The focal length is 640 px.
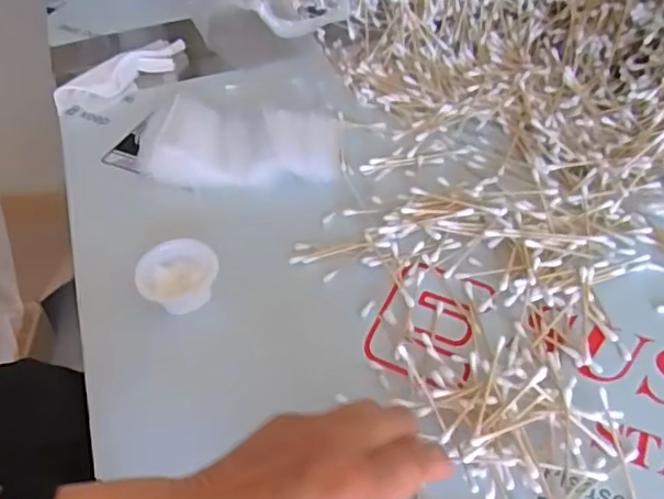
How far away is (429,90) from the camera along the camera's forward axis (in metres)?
0.579

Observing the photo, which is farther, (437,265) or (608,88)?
(608,88)

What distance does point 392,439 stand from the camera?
11.93 inches

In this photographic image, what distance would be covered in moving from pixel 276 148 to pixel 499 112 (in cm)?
20.1

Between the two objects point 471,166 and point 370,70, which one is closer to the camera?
point 471,166

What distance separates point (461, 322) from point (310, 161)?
0.186 meters

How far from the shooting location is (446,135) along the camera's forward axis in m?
0.548

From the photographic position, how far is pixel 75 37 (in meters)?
0.703

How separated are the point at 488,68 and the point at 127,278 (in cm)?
36.7

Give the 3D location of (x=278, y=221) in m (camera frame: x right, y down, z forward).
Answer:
(-0.042, -0.022, 0.494)

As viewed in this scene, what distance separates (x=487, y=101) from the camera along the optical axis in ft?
1.863

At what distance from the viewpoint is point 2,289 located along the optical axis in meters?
0.920

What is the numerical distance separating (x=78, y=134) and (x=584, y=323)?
1.474 feet

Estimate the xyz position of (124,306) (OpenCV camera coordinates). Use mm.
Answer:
(-153, 42, 473)

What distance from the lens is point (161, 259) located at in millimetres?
448

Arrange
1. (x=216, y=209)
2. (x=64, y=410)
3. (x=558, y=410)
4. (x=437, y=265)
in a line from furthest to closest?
1. (x=216, y=209)
2. (x=437, y=265)
3. (x=64, y=410)
4. (x=558, y=410)

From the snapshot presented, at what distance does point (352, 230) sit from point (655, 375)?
224 mm

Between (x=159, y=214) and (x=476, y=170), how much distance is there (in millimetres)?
262

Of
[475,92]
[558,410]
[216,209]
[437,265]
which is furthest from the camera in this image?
[475,92]

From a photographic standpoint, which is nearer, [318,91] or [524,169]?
[524,169]

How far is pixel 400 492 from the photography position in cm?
28.6

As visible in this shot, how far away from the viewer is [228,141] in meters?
0.527

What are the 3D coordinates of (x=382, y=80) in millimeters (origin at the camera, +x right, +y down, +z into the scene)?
(47, -157, 595)
